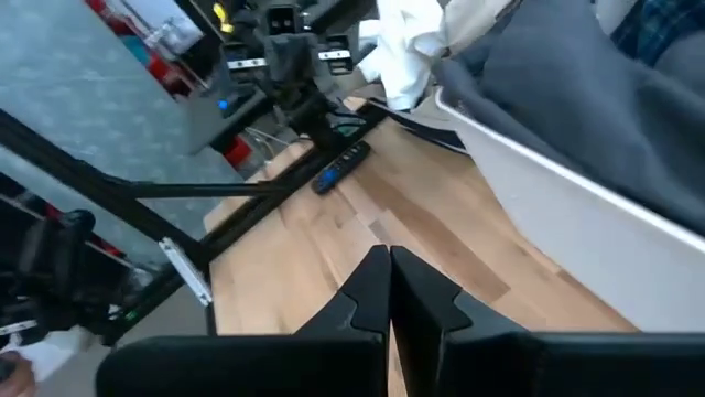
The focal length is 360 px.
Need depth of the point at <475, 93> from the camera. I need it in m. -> Approximately 0.271 meters
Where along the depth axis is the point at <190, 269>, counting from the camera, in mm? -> Approximately 701 millimeters
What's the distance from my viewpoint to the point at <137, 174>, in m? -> Approximately 2.151 meters
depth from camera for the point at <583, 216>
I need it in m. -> Approximately 0.231 meters
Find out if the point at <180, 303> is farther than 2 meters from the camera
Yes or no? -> No
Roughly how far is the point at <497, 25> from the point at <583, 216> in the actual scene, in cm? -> Approximately 17.9 centimeters
